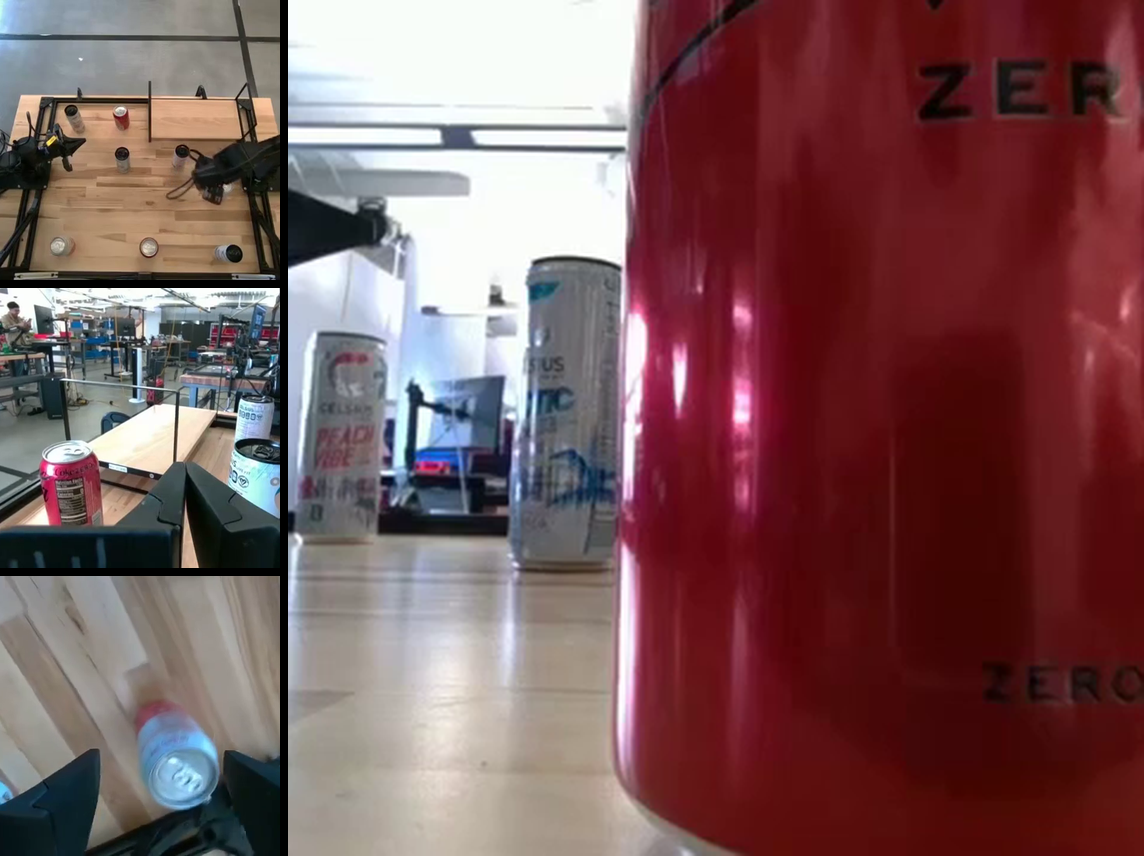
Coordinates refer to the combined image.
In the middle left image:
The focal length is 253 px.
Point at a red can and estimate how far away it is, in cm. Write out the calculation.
Pixel: (71, 482)
Edges: (41, 486), (99, 481)
Size in pixels = sqrt((99 - 41)^2 + (486 - 481)^2) = 58 px
Physical size: about 6.1 cm
Depth = focal length * physical size / size in pixels = 253 * 6.1 / 58 = 26.6 cm
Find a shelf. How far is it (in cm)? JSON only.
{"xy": [154, 436], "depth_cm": 55.5}
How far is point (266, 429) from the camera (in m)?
0.421
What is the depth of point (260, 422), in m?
0.414
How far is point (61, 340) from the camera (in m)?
4.000
